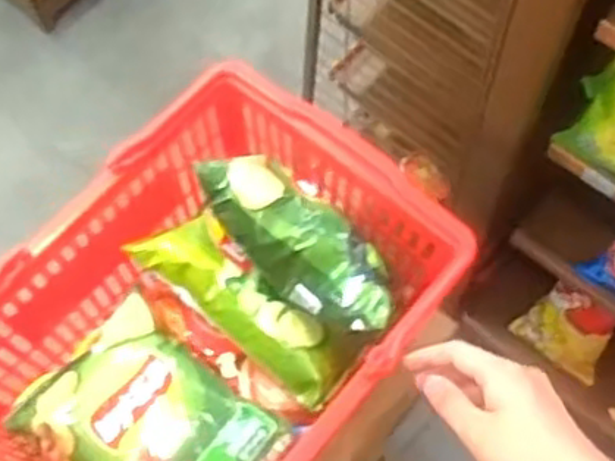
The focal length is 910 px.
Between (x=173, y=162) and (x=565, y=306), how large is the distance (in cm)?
81.5

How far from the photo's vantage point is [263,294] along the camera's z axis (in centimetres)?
83.2

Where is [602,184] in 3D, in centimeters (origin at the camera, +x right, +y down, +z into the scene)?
(34.8, -5.4, 106.3)

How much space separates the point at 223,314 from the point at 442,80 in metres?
0.42

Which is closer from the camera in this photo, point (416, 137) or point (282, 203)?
point (282, 203)

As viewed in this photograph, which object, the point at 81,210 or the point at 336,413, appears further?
the point at 81,210

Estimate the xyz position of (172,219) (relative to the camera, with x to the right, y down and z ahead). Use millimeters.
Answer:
(-136, -11, 924)

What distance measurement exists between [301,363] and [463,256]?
6.89 inches

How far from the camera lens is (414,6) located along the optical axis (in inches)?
39.52

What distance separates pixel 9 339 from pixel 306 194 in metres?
0.29

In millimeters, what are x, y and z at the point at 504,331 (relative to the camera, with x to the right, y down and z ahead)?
(332, 169, 1529)

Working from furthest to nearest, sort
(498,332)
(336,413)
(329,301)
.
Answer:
(498,332)
(329,301)
(336,413)

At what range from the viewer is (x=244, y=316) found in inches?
32.63

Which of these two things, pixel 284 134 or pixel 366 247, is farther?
pixel 284 134

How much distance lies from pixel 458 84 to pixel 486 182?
138mm

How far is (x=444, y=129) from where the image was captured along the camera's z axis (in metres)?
1.18

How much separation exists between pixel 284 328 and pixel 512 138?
0.39m

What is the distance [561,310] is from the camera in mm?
1454

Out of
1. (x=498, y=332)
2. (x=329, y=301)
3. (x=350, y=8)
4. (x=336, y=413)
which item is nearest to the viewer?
(x=336, y=413)

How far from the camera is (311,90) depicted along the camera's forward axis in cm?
132.5

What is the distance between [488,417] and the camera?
572mm

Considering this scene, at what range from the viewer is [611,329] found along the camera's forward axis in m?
1.46

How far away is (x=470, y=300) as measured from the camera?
1530mm
